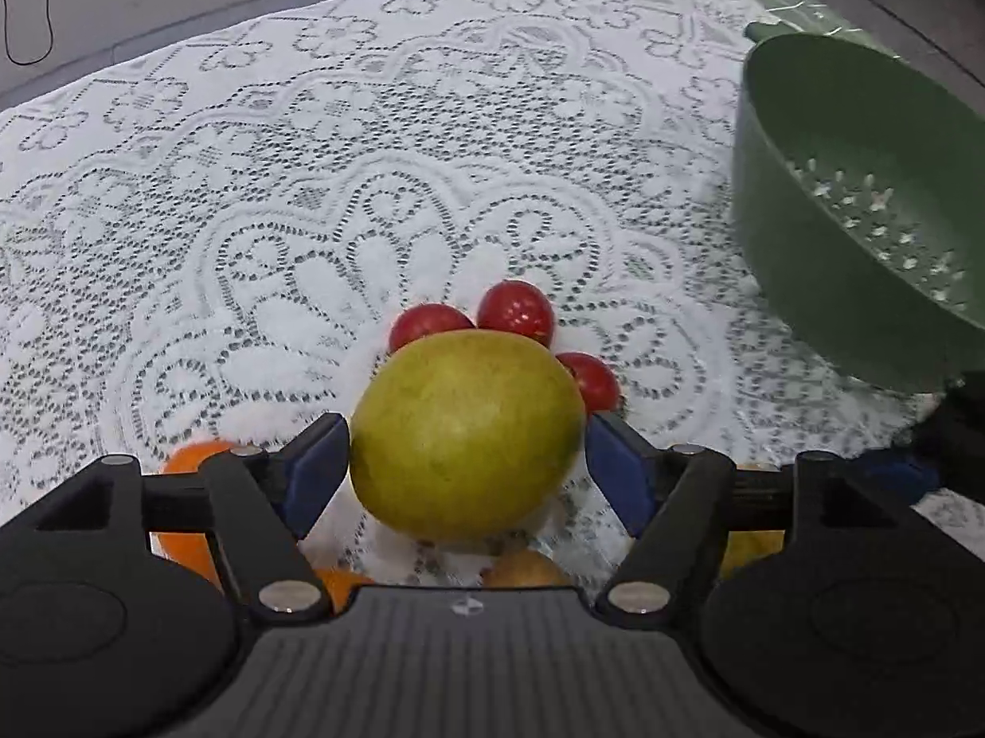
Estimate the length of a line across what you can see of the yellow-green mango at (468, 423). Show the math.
True size ≈ 5.9 cm
Edge pixels: (468, 329), (468, 543)
Apparent size = 543 - 329 = 214 px
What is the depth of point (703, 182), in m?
0.294
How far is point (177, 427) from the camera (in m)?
0.203
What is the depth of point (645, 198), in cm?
28.6
